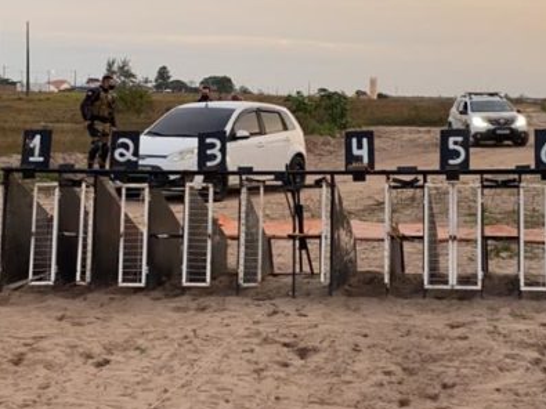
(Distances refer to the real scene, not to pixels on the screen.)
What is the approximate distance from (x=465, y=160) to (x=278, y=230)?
1.95m

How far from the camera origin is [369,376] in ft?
22.1

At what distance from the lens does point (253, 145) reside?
17.5 meters

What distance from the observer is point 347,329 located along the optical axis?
7.96m

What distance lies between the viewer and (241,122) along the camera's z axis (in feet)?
57.9

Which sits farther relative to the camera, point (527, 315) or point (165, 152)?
point (165, 152)

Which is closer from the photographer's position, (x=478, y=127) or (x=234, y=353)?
(x=234, y=353)

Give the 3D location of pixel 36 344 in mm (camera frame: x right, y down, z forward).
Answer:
(-1549, 924, 7760)

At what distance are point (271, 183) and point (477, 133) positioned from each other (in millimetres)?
22141

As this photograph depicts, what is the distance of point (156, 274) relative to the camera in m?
9.80

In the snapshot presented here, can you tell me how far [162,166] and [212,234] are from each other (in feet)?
22.5

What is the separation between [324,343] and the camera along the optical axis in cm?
753

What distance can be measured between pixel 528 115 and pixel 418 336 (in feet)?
185

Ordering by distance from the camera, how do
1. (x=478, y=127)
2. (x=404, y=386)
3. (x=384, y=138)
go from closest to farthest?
(x=404, y=386)
(x=478, y=127)
(x=384, y=138)

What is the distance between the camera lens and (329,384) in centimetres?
656

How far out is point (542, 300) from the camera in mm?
8940

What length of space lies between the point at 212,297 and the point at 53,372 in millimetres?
2370

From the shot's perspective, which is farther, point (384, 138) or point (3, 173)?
point (384, 138)

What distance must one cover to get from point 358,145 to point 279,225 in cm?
177

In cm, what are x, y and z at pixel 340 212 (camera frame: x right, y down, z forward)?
(56, 6, 960)

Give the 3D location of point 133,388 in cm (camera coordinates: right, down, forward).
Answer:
(-78, 104, 658)

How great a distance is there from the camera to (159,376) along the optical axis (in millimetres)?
6839

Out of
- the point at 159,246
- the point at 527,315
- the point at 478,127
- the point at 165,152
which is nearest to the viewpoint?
the point at 527,315
